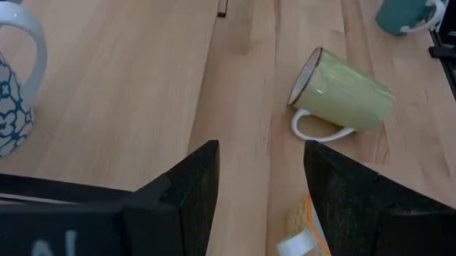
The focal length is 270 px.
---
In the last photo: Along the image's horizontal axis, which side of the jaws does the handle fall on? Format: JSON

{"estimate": "right"}

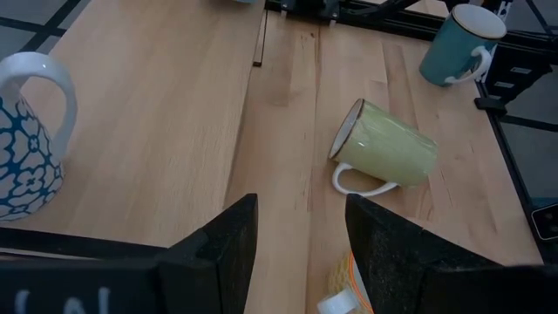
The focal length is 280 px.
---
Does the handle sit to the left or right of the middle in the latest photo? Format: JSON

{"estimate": "left"}

